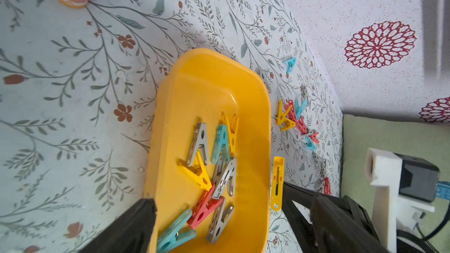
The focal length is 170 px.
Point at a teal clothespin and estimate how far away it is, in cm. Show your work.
Position in the image: (170, 240)
Endpoints: (168, 227), (183, 243)
Apparent size = √((183 − 168)² + (243 − 227)²) = 22 px
Physical size ≈ 2.7 cm
Distance = focal length × physical size / apparent size = 170 × 2.7 / 22 = 20.9 cm
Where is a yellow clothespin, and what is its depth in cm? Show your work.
Position in the image: (282, 118)
Endpoints: (280, 99), (287, 129)
Apparent size = √((287 − 280)² + (129 − 99)²) = 31 px
Physical size ≈ 7.2 cm
Distance = focal length × physical size / apparent size = 170 × 7.2 / 31 = 39.5 cm
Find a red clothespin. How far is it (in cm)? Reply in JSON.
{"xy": [207, 203], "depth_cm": 24.1}
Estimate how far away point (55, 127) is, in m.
0.154
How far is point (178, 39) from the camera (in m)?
0.247
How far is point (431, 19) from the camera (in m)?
0.446
